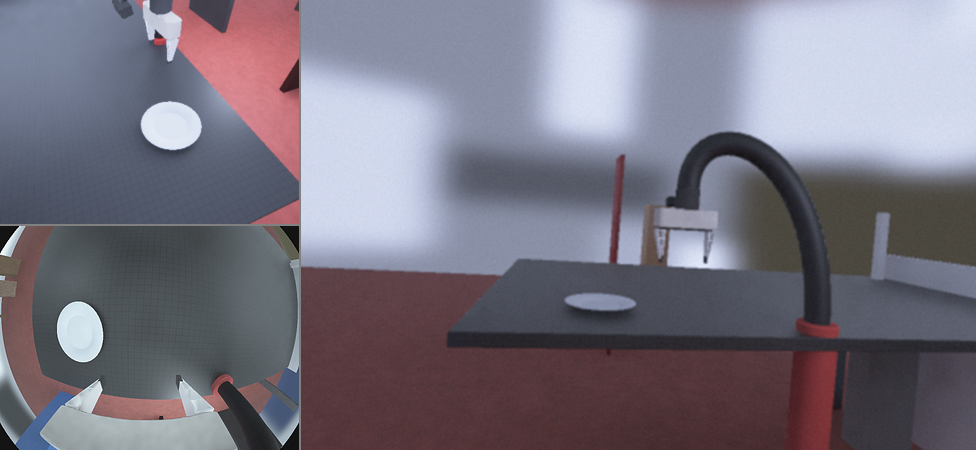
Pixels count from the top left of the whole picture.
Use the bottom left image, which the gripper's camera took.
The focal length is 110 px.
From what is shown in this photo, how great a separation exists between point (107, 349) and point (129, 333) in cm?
7.5

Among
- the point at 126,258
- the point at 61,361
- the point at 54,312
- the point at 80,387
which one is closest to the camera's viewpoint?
the point at 126,258

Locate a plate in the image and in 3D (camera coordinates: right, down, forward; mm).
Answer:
(80, 332), at (-194, -16, 255)

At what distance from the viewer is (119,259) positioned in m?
0.218

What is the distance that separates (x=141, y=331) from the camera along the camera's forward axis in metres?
0.261

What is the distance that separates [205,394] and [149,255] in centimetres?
47.2

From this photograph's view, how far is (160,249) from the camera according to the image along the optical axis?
0.697 ft

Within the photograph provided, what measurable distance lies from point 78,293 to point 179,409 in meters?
1.612

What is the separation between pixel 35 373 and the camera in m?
1.132

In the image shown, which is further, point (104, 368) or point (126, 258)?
point (104, 368)

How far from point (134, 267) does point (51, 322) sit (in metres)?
0.317

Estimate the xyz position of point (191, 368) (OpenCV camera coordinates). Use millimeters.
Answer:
(121, 87, 285)

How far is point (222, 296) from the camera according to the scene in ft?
0.785

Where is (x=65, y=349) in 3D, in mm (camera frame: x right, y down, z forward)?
(-260, 35, 257)

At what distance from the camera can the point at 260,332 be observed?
262 mm

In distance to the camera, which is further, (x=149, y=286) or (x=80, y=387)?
(x=80, y=387)

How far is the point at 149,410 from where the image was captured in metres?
1.208

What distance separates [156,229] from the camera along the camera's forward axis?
0.194 m
